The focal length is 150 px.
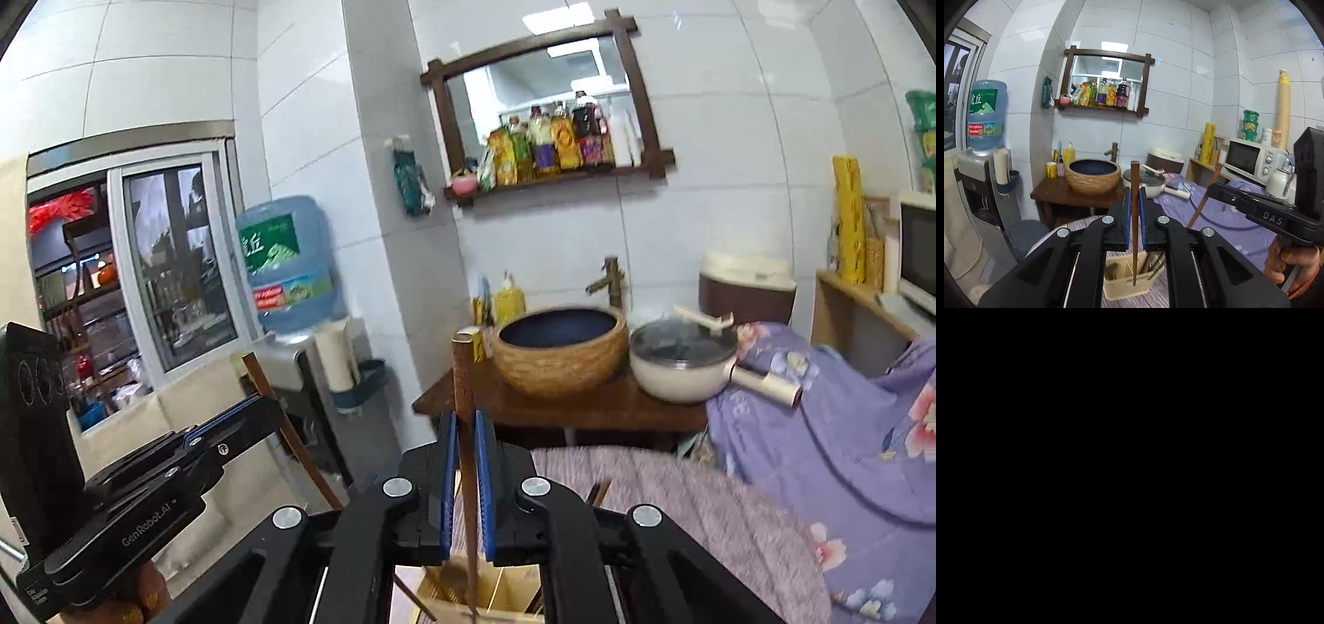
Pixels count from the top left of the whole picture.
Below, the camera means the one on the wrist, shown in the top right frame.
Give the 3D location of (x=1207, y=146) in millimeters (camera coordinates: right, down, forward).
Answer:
(652, -61, 1191)

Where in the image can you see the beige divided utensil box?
(1129, 280)

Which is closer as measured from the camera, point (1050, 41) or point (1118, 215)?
point (1118, 215)

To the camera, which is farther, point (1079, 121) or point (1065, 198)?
point (1079, 121)

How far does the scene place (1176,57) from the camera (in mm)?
1135

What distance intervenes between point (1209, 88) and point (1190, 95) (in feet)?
0.894

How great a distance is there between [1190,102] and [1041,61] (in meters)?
1.276

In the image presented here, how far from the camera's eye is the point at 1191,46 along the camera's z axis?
113.0 cm

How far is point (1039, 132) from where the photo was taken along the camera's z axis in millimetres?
823

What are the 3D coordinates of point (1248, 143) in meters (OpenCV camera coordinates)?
(0.797, -0.068, 0.792)

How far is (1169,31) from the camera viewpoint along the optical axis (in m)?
1.052

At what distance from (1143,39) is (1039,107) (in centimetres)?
105.8

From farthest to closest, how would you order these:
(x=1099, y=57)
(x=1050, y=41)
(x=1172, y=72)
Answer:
(x=1172, y=72) → (x=1099, y=57) → (x=1050, y=41)

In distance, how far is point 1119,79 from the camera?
108.5 cm

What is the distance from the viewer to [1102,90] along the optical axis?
1025mm

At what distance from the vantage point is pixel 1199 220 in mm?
763

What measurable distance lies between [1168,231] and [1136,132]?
1.183 metres

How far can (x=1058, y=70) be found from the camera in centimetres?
92.9

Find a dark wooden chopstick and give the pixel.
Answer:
(1134,213)
